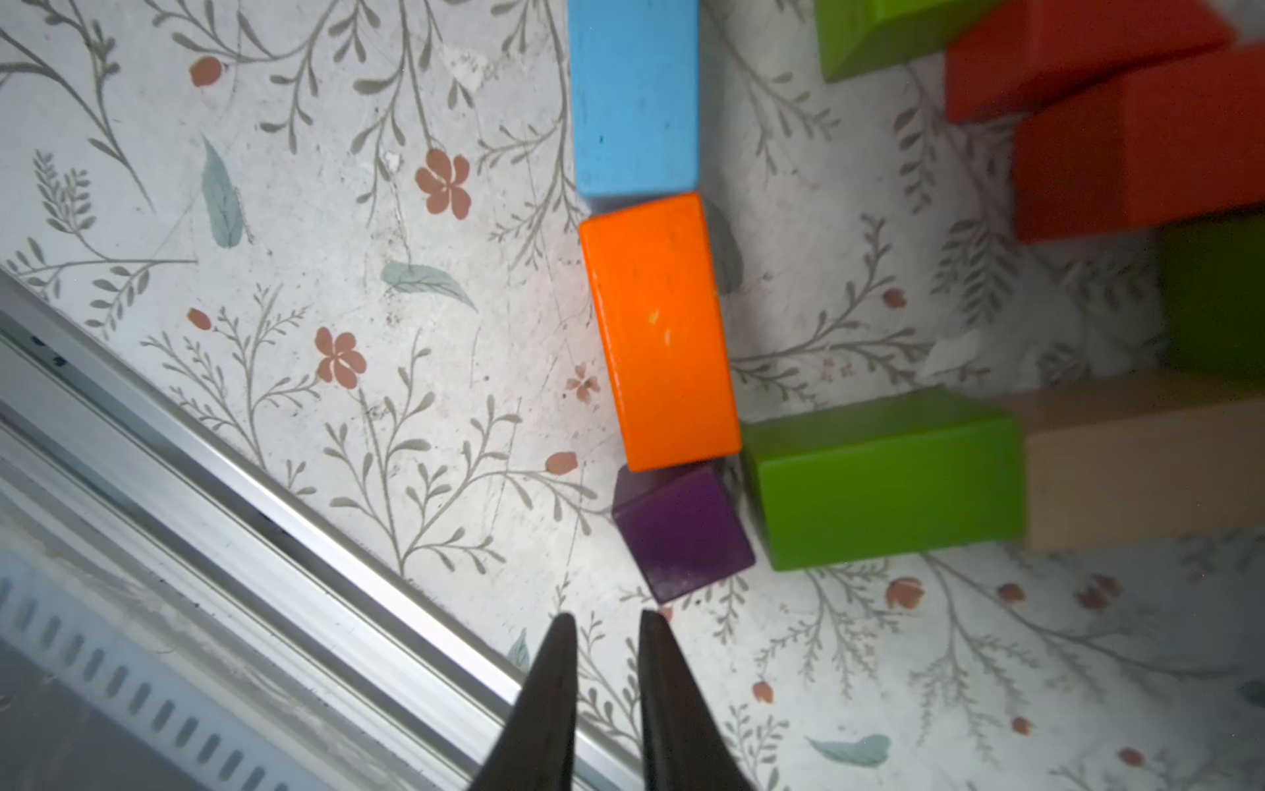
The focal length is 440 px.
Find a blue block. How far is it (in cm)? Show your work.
Location: (634, 39)
Opposite edges: (572, 105), (698, 105)
Span in the image = 698 - 572 = 126 px
Real span ≈ 2.8 cm
Depth = focal length × real span / span in the image = 440 × 2.8 / 126 = 9.8 cm
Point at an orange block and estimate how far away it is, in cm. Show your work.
Location: (647, 248)
Opposite edges: (604, 345), (721, 321)
Span in the image = √((721 - 604)² + (345 - 321)²) = 119 px
Real span ≈ 2.8 cm
Depth = focal length × real span / span in the image = 440 × 2.8 / 119 = 10.4 cm
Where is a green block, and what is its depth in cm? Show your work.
Location: (889, 476)
Opposite edges: (753, 494), (1023, 456)
Span in the image = √((1023 - 753)² + (494 - 456)²) = 273 px
Real span ≈ 6.3 cm
Depth = focal length × real span / span in the image = 440 × 6.3 / 273 = 10.2 cm
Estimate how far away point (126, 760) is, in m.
0.186
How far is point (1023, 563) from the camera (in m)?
0.139
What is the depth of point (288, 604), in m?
0.166
